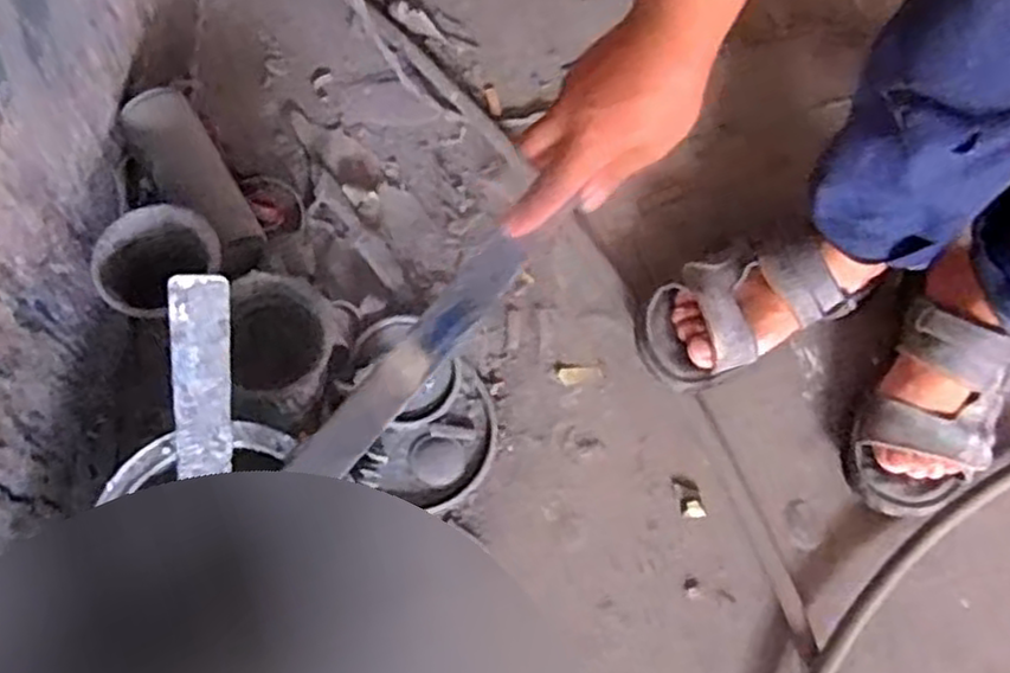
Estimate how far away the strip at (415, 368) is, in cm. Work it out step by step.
Opposite edges: (522, 240), (311, 473)
True span ≈ 20.4 cm
Span in pixels = √((522 − 311)² + (473 − 240)²) = 314 px
Focal length ≈ 840 px
Distance = focal length × true span ÷ span in pixels = 840 × 20.4 ÷ 314 = 54.6 cm
